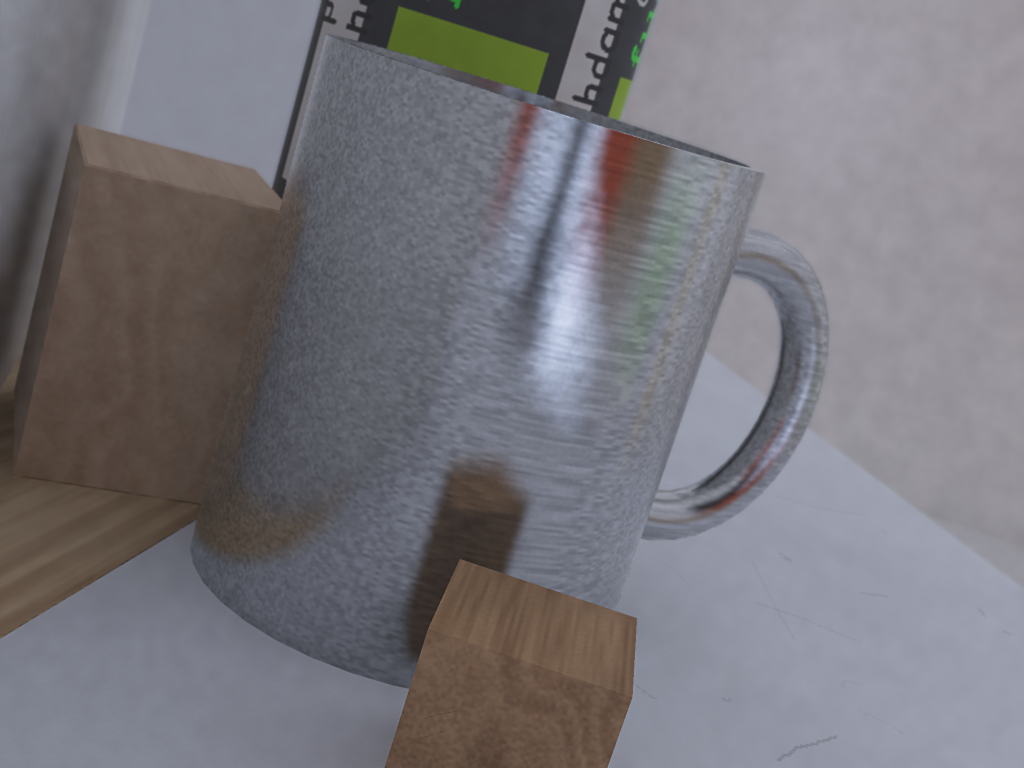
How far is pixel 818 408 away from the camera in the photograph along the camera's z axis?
127.02 inches

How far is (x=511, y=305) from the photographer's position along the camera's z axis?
20.2 centimetres

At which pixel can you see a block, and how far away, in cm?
(139, 317), 24.7 cm

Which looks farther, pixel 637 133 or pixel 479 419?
pixel 637 133

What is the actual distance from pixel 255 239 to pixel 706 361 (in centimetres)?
36.6

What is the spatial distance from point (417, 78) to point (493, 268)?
0.03 metres

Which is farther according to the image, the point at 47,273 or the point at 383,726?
the point at 47,273

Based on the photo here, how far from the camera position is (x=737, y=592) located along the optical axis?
0.31 metres

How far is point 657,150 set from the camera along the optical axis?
20.0cm

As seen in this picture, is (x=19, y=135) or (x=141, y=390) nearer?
(x=19, y=135)

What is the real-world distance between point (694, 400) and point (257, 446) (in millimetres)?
301

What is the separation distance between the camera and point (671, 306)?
0.21 metres

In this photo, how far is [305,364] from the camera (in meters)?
0.21

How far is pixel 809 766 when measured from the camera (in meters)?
0.23

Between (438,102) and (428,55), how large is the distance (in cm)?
9.7

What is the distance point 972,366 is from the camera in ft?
10.35

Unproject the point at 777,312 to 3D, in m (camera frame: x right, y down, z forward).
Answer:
(0.052, -0.014, 0.267)

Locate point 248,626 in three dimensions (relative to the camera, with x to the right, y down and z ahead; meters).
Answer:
(-0.043, 0.039, 0.221)
